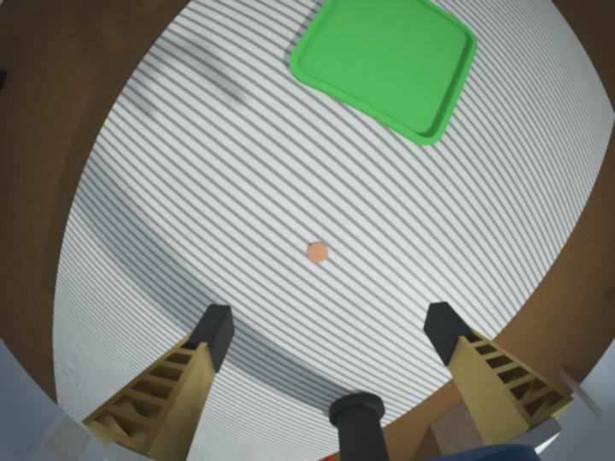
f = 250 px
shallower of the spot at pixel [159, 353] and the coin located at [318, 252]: the coin located at [318, 252]
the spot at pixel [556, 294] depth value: 1065 millimeters
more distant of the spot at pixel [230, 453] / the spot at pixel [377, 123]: the spot at pixel [230, 453]
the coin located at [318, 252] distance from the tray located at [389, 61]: 215 millimeters
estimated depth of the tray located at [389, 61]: 210 millimeters
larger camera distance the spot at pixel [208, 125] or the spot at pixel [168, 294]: the spot at pixel [168, 294]
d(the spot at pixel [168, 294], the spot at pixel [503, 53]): 536 millimeters
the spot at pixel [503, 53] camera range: 198 millimeters
